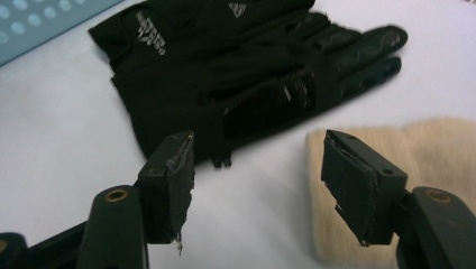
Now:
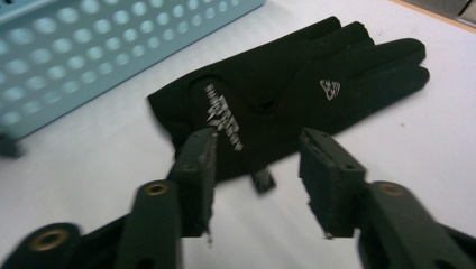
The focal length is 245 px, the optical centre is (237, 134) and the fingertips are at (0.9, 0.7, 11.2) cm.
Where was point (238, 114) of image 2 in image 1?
[163, 32]
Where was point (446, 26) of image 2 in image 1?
out of view
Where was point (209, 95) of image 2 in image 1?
[138, 19]
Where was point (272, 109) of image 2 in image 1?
[191, 24]
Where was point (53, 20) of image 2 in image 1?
out of view
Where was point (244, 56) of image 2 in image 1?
out of view
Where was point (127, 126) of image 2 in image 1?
[74, 59]
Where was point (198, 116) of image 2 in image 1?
[130, 35]
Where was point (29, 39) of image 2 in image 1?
out of view
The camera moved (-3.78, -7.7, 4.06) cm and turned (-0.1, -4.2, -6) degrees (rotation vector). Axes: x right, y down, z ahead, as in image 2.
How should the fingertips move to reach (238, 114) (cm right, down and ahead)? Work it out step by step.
Same point in image 1: (163, 32)
Lens distortion: small
With the camera's turn undone = (163, 32) rotated by (0.1, 4.2, 6) degrees = (193, 27)
Shift in y = 27 - 114 = -87 px
Pixels from centre = 27 - 134 = -107 px
Depth = (focal length * move down - pixels from centre * move ahead) / shift = (245 * (-7.7) - (-107) * 4.06) / (-87) = (-1886.5 - (-434.42)) / (-87) = -1452.08 / (-87) = 16.7 cm
Right of the camera = (x - centre x) * depth / focal length = (238 - 237) * 16.7 / 245 = 0.1 cm
Down from the camera = (y - centre y) * depth / focal length = (114 - 134) * 16.7 / 245 = -1.4 cm
From the fingertips = (right, down, depth) - fingertips = (0.1, -1.4, 16.7) - (0.9, 0.7, 11.2) = (-0.8, -2.1, 5.5) cm
Between the fingers? no
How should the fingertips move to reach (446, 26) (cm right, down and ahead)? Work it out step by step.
Same point in image 1: out of view, so can't triangulate
Depth by eye ~ 22.2 cm
Right of the camera ~ 19.1 cm
Down from the camera ~ -9.9 cm
From the fingertips = (right, down, depth) - fingertips = (19.1, -9.9, 22.2) - (0.9, 0.7, 11.2) = (18.2, -10.6, 11.0) cm
Between the fingers? no
